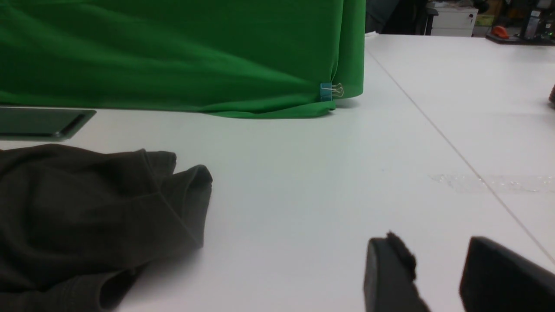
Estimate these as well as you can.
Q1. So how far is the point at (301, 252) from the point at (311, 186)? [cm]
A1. 11.4

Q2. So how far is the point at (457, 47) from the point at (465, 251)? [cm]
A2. 88.4

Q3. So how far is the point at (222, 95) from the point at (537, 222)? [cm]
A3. 46.9

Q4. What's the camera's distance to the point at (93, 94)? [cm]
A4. 64.7

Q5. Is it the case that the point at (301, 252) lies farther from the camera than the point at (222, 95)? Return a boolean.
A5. false

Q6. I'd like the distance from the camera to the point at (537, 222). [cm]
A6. 41.3

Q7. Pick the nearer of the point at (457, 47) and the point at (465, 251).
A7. point at (465, 251)

